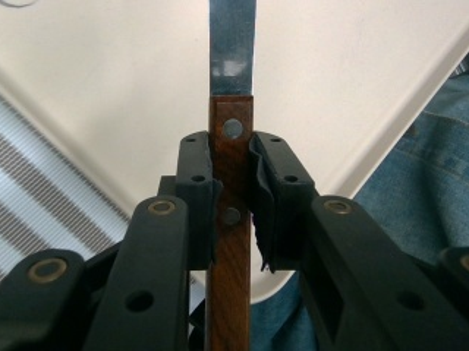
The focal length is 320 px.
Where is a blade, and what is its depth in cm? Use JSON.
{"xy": [226, 59], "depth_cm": 9.2}
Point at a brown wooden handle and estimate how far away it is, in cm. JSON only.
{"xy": [230, 129], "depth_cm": 9.9}
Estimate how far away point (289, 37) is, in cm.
20.0
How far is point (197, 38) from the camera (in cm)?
17.9
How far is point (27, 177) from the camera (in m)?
0.155
